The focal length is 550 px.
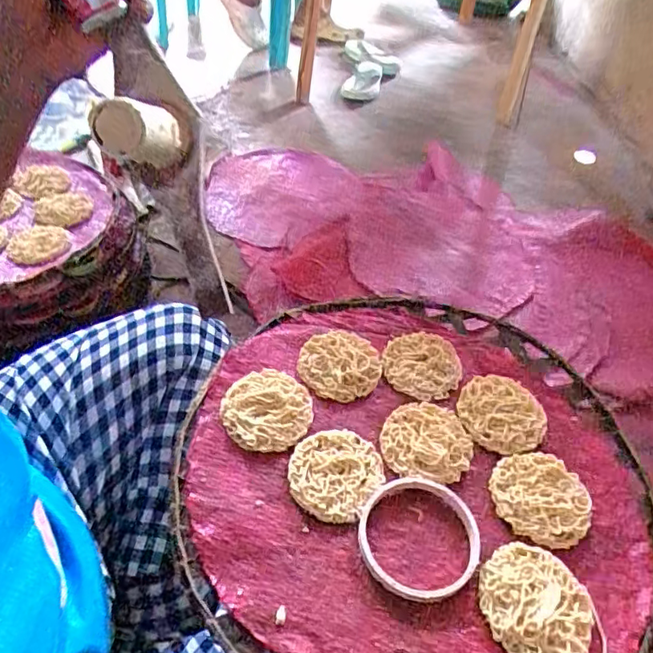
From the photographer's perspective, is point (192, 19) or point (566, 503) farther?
point (192, 19)

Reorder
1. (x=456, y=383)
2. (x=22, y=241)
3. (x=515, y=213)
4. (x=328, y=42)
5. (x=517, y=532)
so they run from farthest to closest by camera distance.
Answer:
(x=328, y=42) → (x=515, y=213) → (x=22, y=241) → (x=456, y=383) → (x=517, y=532)

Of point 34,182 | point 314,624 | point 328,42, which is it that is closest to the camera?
point 314,624

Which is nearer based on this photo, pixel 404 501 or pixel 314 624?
pixel 314 624

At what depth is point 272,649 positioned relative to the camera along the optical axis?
34.3cm

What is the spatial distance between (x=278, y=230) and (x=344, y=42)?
2.923 feet

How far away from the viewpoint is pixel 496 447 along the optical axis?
18.35 inches

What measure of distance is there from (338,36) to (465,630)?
5.357 feet

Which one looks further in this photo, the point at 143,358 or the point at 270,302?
the point at 270,302

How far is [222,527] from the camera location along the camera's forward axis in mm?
394

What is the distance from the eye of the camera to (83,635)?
33.8 centimetres

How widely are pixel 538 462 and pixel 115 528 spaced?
368 millimetres

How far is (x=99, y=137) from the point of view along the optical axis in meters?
0.30

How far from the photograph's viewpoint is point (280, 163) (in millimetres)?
1141

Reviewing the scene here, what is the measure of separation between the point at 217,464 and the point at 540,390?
307mm

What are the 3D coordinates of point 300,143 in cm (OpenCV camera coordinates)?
(-6.1, -42.9, 128.2)

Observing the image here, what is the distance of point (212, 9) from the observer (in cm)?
158.8

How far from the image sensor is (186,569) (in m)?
0.37

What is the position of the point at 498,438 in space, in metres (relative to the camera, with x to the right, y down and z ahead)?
(0.148, 0.096, 0.469)

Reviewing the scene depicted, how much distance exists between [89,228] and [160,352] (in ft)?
1.06

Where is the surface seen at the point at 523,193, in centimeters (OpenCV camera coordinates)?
(49.9, -33.7, 138.4)

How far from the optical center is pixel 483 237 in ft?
3.30

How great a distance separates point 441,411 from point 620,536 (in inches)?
6.44
